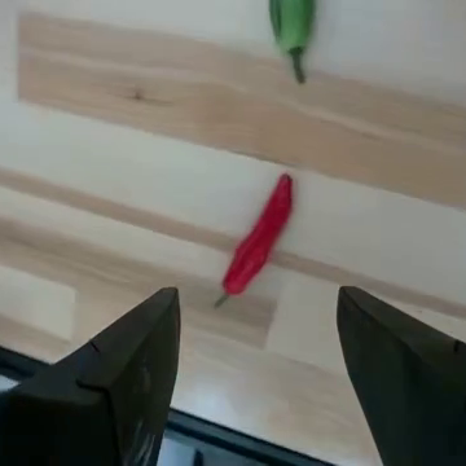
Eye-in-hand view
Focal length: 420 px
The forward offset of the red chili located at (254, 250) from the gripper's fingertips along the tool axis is 6.5 centimeters.
